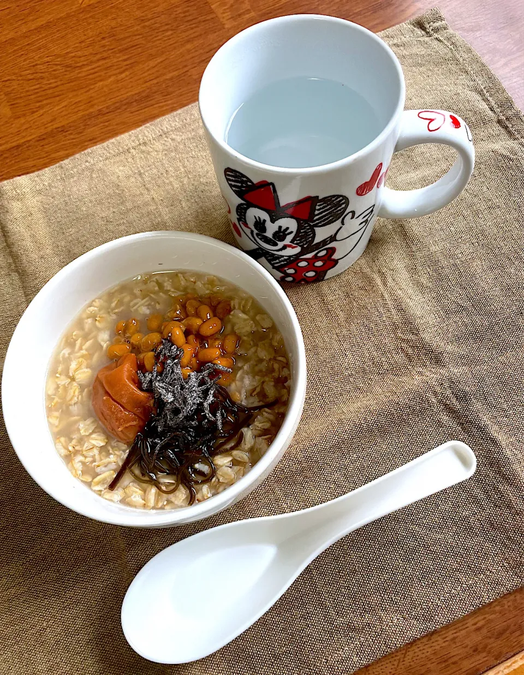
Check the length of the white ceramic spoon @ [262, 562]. Roughly 153 mm
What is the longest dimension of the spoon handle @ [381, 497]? Roughly 77 mm
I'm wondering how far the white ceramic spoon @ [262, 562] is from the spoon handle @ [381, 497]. Roughly 55 mm
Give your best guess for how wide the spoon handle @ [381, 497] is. Roughly 13 mm
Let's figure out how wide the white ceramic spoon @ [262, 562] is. Roughly 44 mm
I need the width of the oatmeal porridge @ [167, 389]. Roughly 104 mm
